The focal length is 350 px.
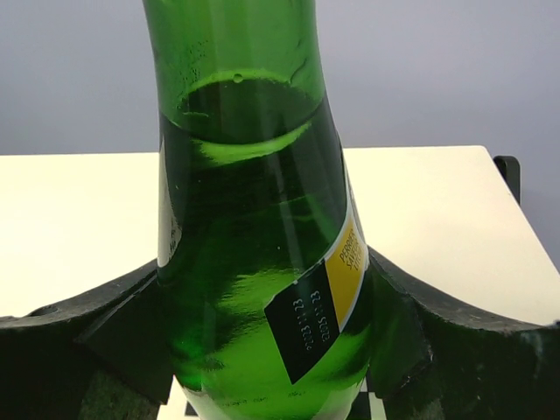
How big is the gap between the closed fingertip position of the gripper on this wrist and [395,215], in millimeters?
120

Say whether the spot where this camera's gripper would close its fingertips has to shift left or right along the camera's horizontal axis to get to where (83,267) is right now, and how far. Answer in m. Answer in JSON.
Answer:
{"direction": "left", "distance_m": 0.122}

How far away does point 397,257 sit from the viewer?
0.214 metres

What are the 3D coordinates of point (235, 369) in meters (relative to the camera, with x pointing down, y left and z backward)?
(0.035, 0.011, -0.075)

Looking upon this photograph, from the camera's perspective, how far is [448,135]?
341 millimetres

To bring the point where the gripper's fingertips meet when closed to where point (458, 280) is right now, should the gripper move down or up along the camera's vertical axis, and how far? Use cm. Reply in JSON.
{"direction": "down", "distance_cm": 2.4}

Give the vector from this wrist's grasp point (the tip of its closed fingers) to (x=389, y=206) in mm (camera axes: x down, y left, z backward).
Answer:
(-20, -78, -94)

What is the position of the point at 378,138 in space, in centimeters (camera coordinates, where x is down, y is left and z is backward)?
(-7.4, -9.7, -36.5)

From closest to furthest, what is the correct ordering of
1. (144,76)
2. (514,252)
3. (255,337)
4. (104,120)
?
(255,337), (514,252), (144,76), (104,120)

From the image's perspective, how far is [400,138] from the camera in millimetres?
357

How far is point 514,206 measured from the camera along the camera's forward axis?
0.242 meters

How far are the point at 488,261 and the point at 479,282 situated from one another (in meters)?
0.018

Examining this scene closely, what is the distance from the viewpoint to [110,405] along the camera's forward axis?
0.129ft

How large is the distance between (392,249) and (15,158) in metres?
0.311

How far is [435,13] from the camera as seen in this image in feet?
0.993

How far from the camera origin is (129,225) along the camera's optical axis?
0.777ft

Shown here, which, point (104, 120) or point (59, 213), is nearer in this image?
point (59, 213)

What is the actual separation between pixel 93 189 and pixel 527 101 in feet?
1.263

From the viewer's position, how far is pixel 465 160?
0.275m

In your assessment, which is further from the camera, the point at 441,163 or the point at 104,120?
the point at 104,120

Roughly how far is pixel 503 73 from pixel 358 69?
0.132m

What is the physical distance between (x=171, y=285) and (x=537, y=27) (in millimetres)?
362

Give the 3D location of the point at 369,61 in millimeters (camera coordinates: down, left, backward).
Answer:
(-143, -81, -334)

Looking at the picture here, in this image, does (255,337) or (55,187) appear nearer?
(255,337)

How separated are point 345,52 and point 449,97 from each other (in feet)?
0.361

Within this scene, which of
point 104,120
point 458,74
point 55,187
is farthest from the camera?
point 104,120

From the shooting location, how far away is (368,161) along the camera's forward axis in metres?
0.275
